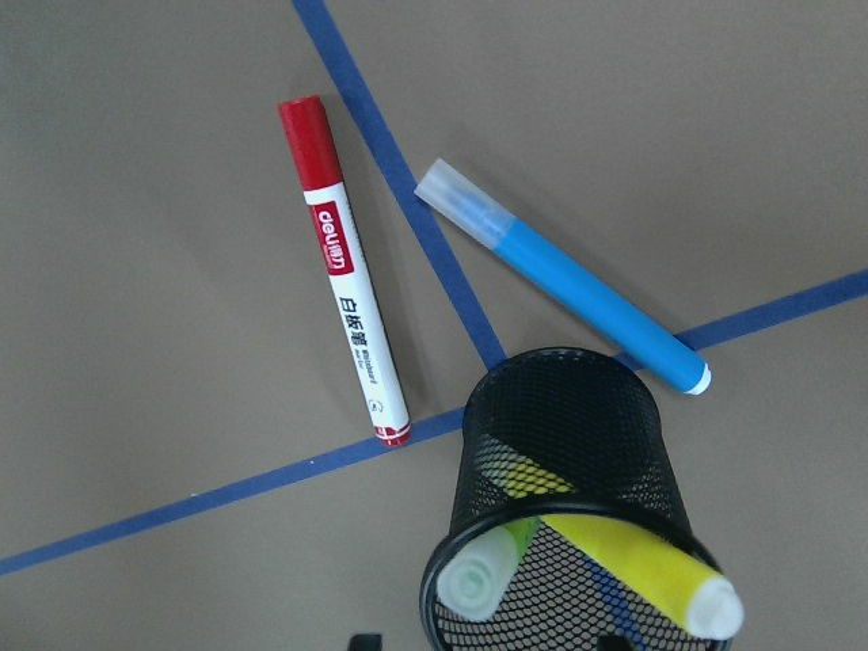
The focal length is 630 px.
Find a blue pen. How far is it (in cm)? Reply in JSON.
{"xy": [570, 290], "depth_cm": 22.9}
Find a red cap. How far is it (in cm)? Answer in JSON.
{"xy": [312, 144], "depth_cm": 21.9}
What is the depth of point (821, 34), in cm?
19.3
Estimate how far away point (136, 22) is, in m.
0.22
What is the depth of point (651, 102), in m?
0.21
